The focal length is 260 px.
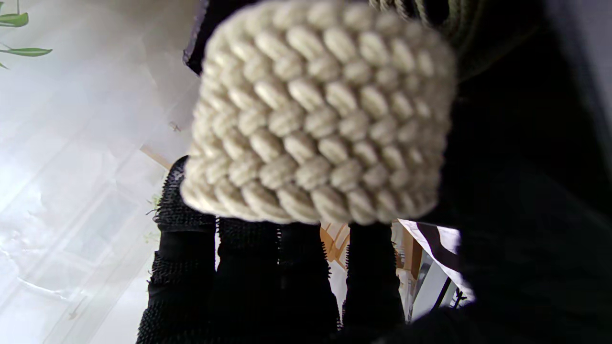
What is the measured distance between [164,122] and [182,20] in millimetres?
176

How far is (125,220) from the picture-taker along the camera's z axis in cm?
38.1

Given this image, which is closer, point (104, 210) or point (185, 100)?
point (104, 210)

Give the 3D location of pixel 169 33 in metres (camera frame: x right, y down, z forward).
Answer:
(-0.210, -0.229, 0.419)

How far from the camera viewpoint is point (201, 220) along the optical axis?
9.1 cm

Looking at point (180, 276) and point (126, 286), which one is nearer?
point (180, 276)

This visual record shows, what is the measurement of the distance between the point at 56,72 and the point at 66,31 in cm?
5.9

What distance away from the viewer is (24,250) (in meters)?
0.310

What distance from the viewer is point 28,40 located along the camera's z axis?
0.316 meters

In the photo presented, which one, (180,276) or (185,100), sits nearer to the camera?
(180,276)

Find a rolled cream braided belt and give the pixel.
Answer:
[316,115]

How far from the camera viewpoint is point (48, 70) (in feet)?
1.069

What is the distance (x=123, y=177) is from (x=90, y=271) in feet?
0.439

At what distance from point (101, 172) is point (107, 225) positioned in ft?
0.245

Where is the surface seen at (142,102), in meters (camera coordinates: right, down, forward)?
(-0.239, -0.109, 0.394)

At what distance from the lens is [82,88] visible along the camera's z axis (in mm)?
348

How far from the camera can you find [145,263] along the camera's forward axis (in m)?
0.400

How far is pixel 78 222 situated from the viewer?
0.345 m
